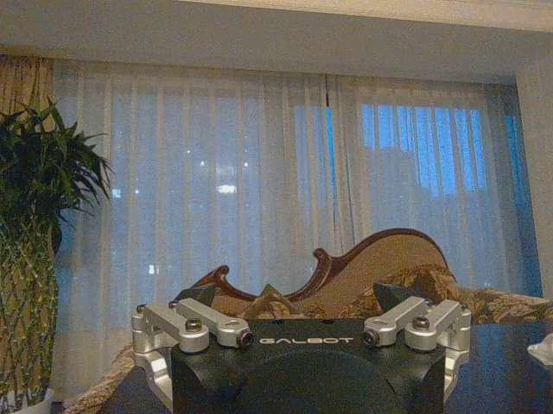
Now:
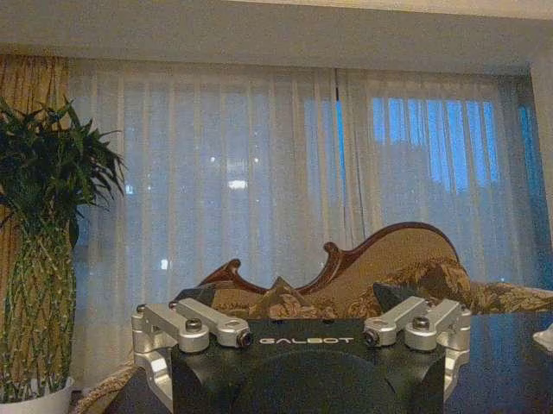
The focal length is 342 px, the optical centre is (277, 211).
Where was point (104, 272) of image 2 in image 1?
[89, 279]
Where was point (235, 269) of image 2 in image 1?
[223, 275]
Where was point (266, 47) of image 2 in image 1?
[257, 52]
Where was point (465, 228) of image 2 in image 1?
[453, 235]
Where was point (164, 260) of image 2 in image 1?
[151, 266]
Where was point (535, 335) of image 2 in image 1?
[529, 348]
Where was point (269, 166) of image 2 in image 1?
[258, 172]
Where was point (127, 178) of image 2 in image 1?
[113, 183]
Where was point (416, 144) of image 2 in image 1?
[405, 151]
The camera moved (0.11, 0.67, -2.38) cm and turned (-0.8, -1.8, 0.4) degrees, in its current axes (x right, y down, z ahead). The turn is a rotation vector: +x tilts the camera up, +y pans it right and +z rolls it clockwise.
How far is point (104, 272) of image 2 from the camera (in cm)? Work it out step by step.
Match in image 1: (89, 279)
Lens distortion: small
With the camera's turn undone = (89, 279) rotated by (0.8, 1.8, -0.4) degrees = (104, 274)
Disparity in y = 274 - 272 = 2 px, too small to triangulate
Estimated depth ~ 240.6 cm
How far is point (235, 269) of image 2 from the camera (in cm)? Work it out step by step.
Match in image 1: (223, 275)
Lens distortion: small
With the camera's turn undone = (223, 275) rotated by (0.8, 1.8, -0.4) degrees = (235, 270)
Disparity in y = 270 - 269 = 1 px, too small to triangulate
Estimated depth ~ 194.8 cm
